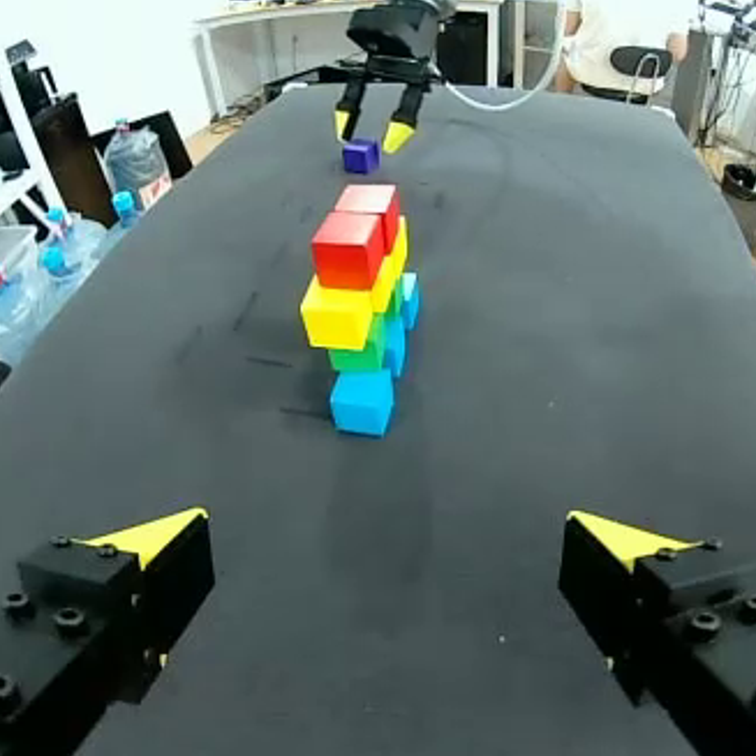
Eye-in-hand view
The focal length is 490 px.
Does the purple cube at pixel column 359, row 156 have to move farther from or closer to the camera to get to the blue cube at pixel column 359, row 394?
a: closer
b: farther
a
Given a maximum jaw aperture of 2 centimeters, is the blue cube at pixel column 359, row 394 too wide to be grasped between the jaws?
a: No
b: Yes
b
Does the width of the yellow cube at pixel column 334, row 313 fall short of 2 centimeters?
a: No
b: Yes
a
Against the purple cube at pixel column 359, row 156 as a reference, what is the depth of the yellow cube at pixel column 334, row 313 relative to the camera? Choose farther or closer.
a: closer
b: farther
a
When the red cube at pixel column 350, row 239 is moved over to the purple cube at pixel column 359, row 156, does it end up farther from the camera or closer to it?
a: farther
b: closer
a
